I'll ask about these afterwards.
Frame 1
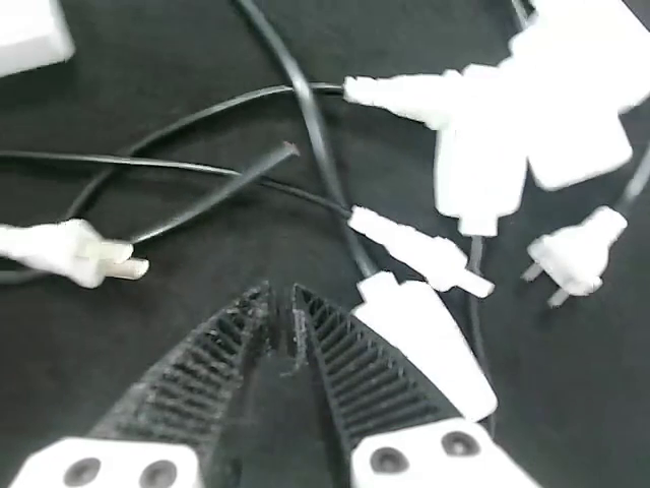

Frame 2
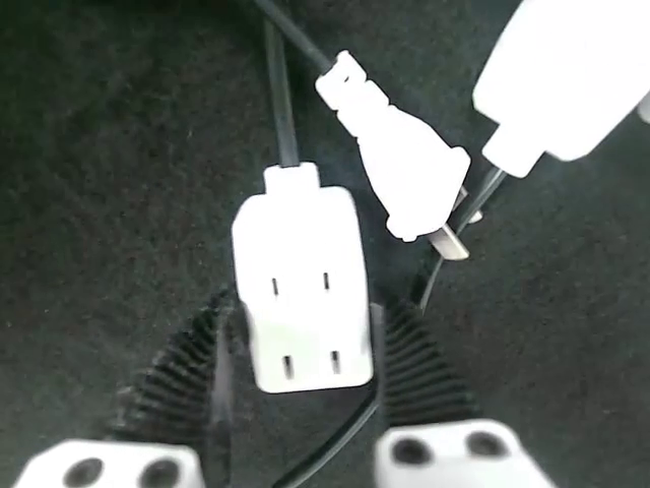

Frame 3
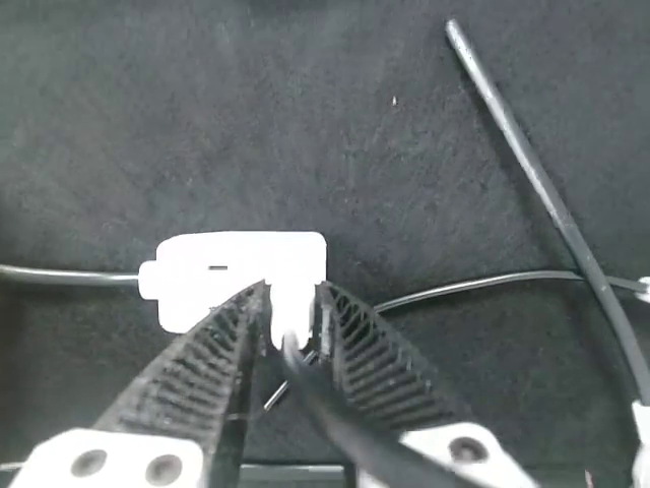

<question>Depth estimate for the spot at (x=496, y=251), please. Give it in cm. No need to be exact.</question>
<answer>15 cm</answer>
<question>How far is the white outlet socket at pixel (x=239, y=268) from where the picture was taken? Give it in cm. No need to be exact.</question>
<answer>14 cm</answer>
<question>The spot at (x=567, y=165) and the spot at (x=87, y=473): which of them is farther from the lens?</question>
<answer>The spot at (x=567, y=165)</answer>
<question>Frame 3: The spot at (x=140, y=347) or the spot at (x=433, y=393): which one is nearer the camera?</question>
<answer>The spot at (x=433, y=393)</answer>
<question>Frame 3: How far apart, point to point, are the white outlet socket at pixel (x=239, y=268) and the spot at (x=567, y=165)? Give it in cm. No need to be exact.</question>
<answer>11 cm</answer>
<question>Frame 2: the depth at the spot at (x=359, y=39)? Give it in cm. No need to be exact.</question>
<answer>10 cm</answer>
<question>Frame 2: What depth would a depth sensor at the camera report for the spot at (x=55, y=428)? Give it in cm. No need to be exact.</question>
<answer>15 cm</answer>
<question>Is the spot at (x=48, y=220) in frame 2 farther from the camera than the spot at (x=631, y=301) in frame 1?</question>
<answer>No</answer>
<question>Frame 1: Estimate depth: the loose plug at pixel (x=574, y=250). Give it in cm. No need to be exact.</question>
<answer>17 cm</answer>
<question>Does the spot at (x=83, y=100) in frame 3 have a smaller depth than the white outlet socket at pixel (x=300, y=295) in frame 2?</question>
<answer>No</answer>
